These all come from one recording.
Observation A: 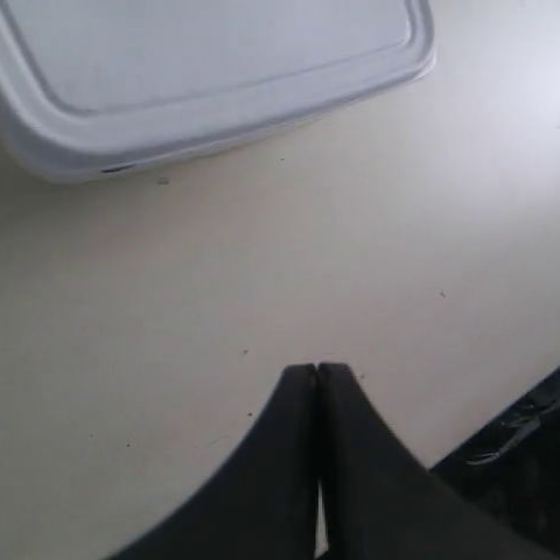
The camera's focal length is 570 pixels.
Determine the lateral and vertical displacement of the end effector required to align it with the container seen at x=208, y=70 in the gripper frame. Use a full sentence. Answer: Aiming the tool tip at the container seen at x=208, y=70 without moving forward requires 38 millimeters left and 61 millimeters up.
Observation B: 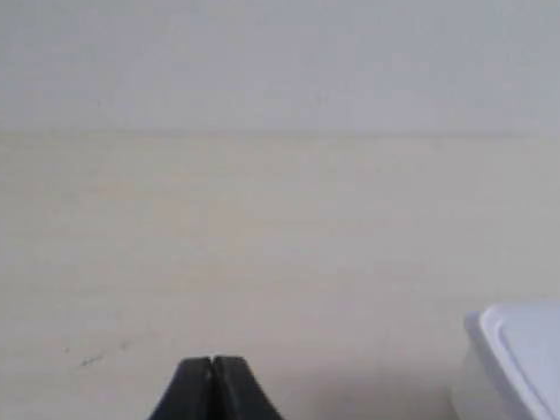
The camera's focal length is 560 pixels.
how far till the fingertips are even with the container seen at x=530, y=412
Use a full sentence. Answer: The axial distance from the jaws to the container seen at x=530, y=412 is 129 millimeters.
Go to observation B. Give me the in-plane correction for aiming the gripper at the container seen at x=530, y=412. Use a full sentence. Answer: Before approaching the container seen at x=530, y=412, the arm must first move 154 millimeters right and 98 millimeters down.
